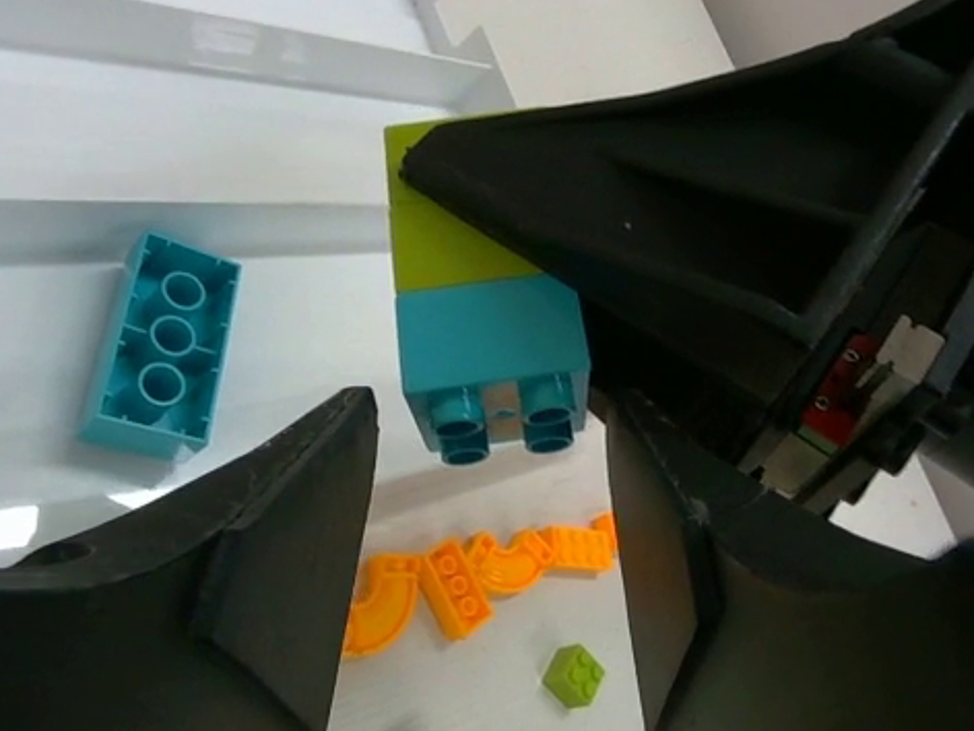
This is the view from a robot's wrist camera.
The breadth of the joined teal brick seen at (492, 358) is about 3.2 cm.
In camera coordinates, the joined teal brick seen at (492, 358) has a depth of 13.7 cm.
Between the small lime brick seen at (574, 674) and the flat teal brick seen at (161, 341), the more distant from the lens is the small lime brick.
